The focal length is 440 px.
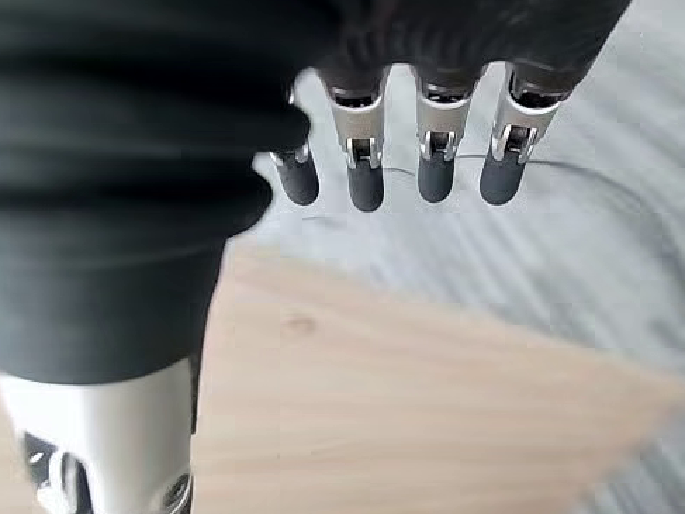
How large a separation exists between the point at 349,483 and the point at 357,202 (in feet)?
1.012

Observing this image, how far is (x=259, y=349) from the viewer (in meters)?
0.264

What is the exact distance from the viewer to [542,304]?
83.9cm

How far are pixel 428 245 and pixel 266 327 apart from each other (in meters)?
0.901

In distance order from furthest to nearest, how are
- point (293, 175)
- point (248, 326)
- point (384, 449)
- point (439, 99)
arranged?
point (384, 449) → point (248, 326) → point (293, 175) → point (439, 99)

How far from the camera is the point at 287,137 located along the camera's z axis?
68 mm

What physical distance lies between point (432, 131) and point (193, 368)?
12.2cm

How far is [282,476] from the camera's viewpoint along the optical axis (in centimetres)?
34.9

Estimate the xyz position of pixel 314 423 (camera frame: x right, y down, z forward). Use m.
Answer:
(-0.021, 0.125, 0.323)

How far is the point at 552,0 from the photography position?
7.2 centimetres

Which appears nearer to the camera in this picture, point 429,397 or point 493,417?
point 429,397

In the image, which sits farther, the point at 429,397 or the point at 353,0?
the point at 429,397

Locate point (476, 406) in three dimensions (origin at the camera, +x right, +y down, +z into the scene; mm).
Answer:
(123, 137, 396)

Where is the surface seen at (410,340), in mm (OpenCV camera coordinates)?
(48, 59, 310)

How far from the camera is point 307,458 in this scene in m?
0.347

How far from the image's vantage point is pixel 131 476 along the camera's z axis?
2.41 inches

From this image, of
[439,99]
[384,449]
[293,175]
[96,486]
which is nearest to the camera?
[96,486]

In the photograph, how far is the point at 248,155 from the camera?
63mm

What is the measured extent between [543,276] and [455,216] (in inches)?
11.08

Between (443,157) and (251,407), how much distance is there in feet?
0.674

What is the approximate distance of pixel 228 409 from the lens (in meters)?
0.283

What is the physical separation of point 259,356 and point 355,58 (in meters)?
0.212

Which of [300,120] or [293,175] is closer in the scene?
[300,120]
